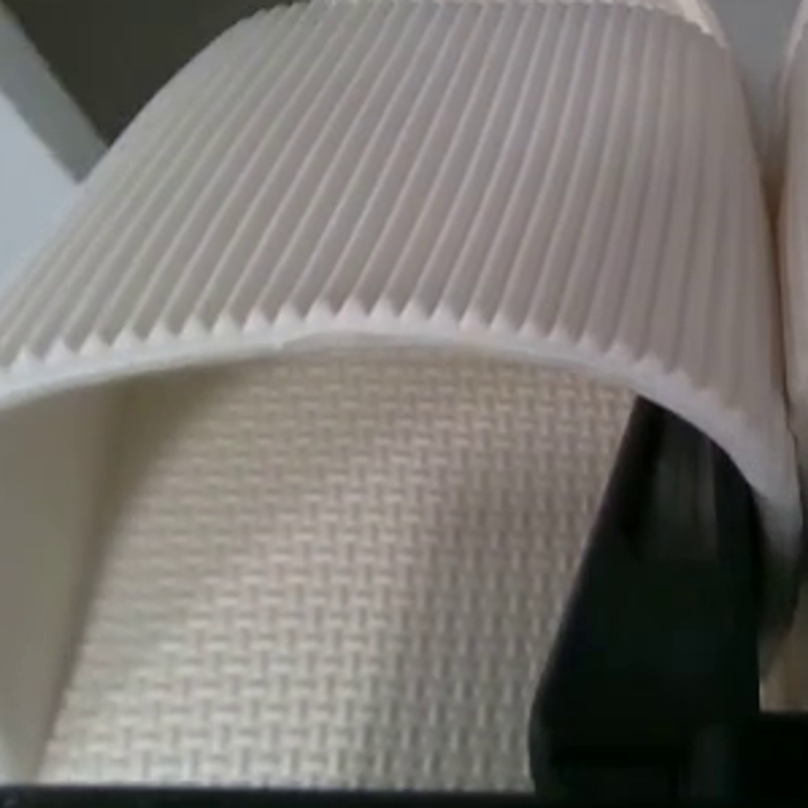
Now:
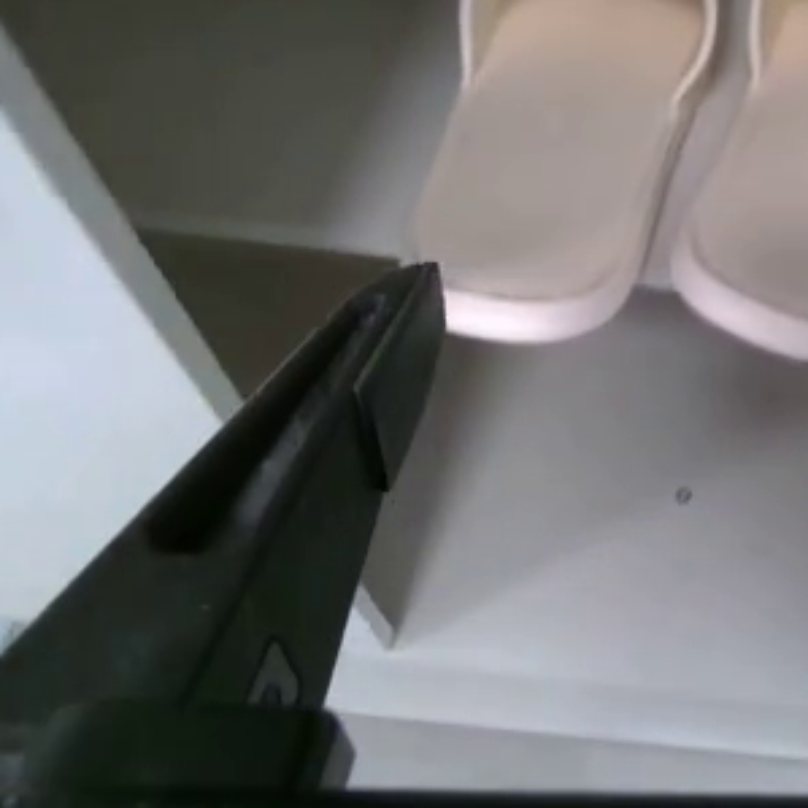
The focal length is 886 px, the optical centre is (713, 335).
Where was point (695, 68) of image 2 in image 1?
moved
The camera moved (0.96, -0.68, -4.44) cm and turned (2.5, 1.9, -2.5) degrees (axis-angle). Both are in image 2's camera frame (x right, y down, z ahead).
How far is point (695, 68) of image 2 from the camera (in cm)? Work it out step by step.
Match in image 1: it moved, so can't triangulate
Estimated depth ≈ 28.7 cm
